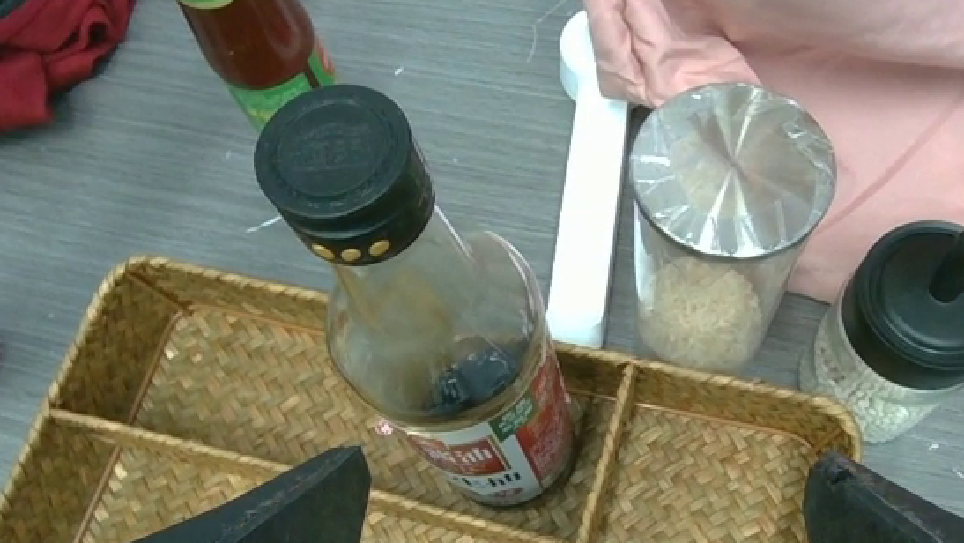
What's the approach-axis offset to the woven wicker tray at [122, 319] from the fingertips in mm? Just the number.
174
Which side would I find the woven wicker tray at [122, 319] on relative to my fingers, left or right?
left
